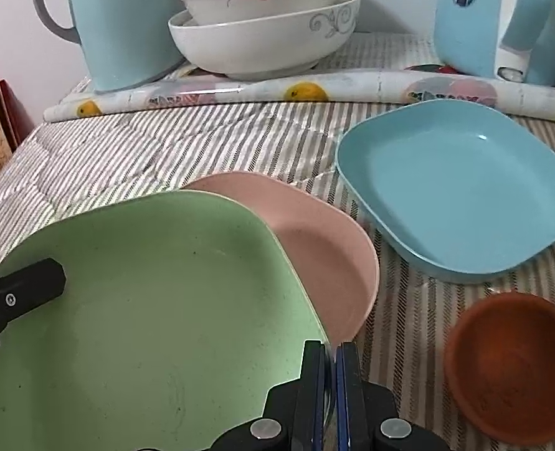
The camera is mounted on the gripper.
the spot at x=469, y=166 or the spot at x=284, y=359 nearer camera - The spot at x=284, y=359
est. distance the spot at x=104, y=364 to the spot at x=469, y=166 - 246 mm
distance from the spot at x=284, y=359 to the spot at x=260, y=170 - 163 mm
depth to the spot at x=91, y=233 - 171 mm
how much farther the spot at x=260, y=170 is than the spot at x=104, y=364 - 118 mm
